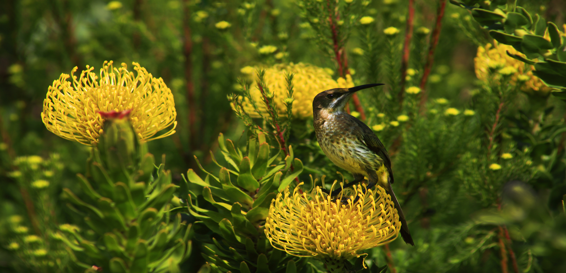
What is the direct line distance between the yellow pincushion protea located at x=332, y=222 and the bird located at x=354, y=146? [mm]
86 millimeters
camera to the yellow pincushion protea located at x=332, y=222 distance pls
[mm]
361 millimeters
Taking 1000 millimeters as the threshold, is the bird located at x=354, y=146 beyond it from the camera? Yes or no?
No
